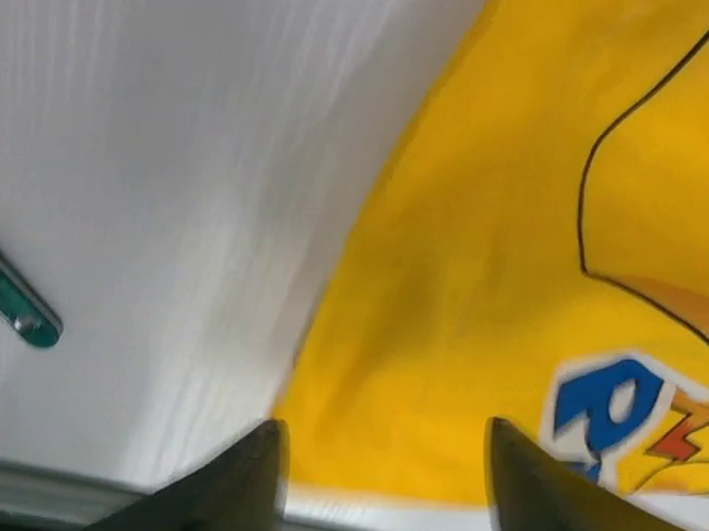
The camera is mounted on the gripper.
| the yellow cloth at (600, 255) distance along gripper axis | 7.8 cm |
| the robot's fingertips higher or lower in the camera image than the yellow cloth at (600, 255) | lower |
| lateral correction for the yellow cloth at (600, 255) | right |
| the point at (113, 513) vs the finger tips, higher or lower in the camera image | lower |
